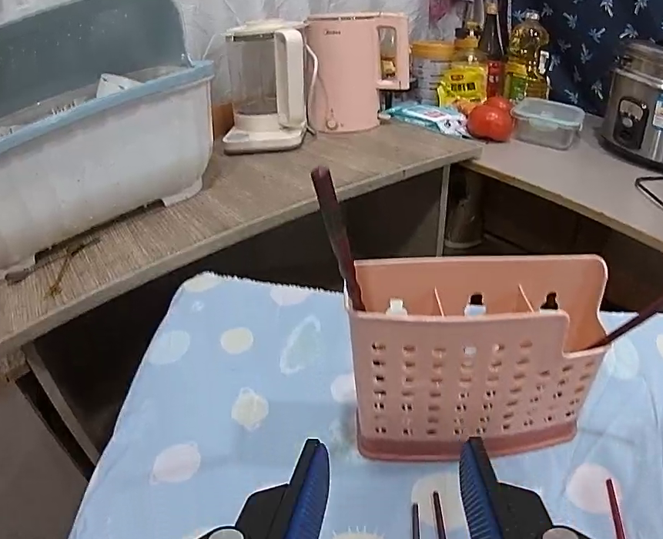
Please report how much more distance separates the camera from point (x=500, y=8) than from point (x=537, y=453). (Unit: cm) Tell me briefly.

71.4 centimeters.

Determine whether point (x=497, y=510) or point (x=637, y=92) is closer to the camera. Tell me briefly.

Point (x=497, y=510) is closer to the camera.

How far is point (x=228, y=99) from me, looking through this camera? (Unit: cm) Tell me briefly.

The camera is 89.1 centimeters from point (x=228, y=99).

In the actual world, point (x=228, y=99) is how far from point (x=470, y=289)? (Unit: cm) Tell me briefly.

Straight line: 73.0 centimeters.

